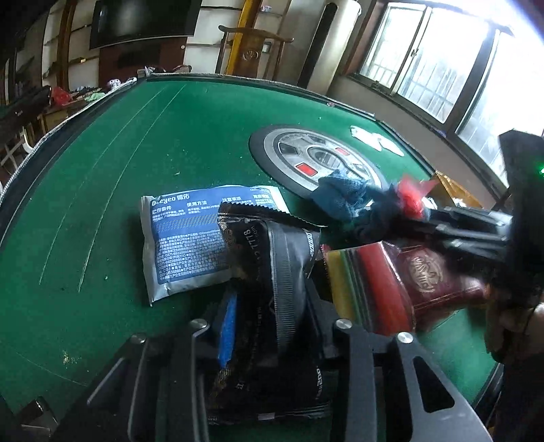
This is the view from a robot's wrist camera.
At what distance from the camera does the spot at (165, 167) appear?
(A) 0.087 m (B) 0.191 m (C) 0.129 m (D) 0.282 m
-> (B)
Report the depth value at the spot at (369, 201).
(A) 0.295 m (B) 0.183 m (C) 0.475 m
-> (B)
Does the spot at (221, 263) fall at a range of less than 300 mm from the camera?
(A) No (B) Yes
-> (B)
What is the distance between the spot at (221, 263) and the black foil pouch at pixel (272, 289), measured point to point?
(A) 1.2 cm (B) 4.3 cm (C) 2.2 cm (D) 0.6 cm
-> (B)
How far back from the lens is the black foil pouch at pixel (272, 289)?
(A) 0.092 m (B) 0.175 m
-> (A)
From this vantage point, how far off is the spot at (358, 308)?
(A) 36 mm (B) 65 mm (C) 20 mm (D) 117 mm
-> (D)
